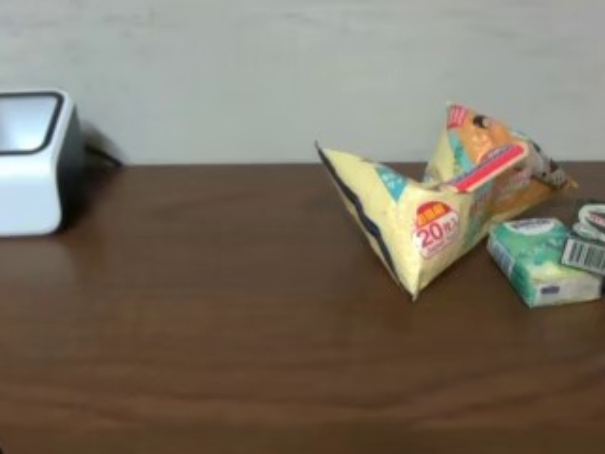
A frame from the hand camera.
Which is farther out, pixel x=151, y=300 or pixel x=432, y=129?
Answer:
pixel x=432, y=129
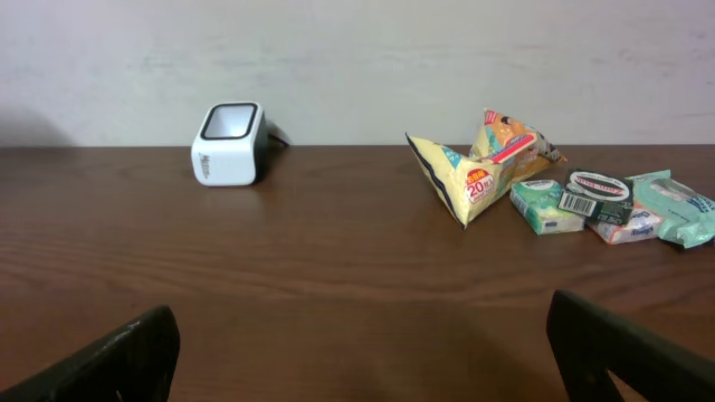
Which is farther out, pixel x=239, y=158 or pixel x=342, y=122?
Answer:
pixel x=342, y=122
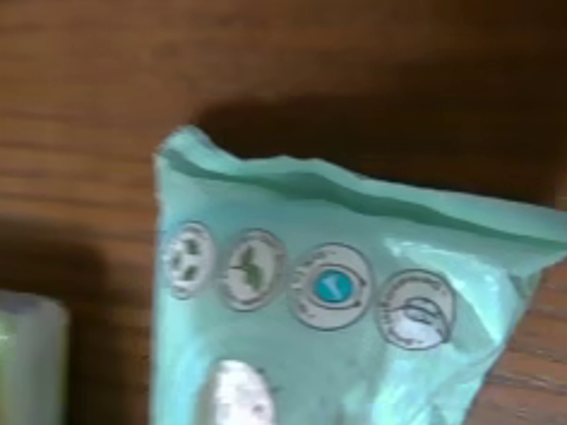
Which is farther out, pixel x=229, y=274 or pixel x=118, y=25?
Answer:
pixel x=118, y=25
